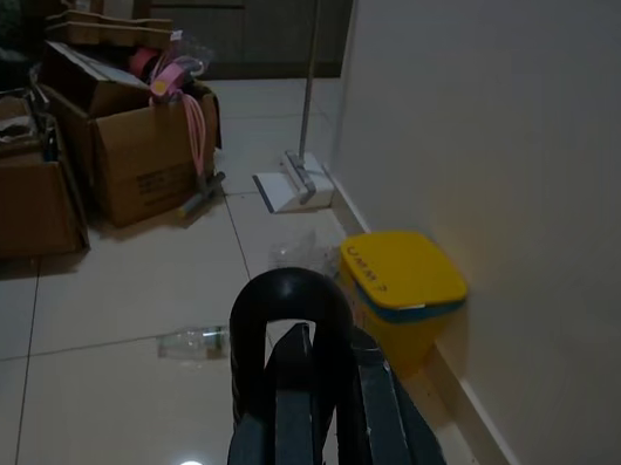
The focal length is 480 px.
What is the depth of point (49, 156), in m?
1.039
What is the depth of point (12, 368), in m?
0.969
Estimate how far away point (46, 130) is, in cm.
105.4
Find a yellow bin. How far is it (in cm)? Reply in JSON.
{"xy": [405, 289], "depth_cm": 89.0}
